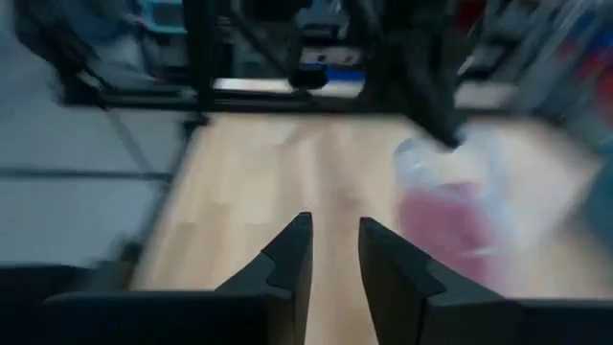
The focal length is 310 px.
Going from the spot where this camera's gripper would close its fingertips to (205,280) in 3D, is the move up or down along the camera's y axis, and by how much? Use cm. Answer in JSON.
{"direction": "down", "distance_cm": 9.2}

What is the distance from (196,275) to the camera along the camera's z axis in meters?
0.32

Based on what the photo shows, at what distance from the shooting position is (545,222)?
0.41 metres

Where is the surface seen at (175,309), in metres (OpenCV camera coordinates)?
(-0.015, 0.015, 0.035)

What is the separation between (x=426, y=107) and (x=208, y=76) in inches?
19.02

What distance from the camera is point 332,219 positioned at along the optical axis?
395mm

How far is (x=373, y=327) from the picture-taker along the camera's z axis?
0.947 feet

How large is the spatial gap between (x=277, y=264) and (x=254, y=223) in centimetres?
32.3

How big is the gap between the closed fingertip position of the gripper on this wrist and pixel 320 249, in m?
0.26

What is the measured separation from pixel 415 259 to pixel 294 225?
37mm

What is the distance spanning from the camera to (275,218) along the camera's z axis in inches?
15.45

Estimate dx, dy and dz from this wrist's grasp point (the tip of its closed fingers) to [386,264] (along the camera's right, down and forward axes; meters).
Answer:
(0.009, 0.004, -0.030)

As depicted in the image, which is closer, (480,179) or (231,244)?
(231,244)

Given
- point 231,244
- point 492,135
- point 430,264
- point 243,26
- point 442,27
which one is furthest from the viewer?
point 492,135

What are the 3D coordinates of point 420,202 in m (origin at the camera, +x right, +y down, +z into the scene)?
(0.154, 0.040, 0.427)

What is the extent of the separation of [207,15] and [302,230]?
0.54m

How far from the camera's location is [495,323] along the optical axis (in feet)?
0.14

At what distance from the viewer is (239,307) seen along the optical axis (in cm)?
3.5

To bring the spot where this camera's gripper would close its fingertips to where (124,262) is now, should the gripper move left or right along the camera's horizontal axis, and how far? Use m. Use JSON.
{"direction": "left", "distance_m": 0.180}

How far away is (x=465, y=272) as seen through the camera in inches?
13.39

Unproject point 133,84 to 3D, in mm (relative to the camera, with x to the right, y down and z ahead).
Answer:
(-362, -184, 640)

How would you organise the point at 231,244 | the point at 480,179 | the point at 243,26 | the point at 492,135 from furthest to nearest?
the point at 492,135 > the point at 243,26 > the point at 480,179 > the point at 231,244

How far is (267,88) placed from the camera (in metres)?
0.66

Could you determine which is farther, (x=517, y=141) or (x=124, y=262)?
(x=517, y=141)

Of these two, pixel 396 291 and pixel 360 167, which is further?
pixel 360 167

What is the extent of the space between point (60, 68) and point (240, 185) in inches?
16.52

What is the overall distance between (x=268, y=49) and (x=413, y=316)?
1.898 ft
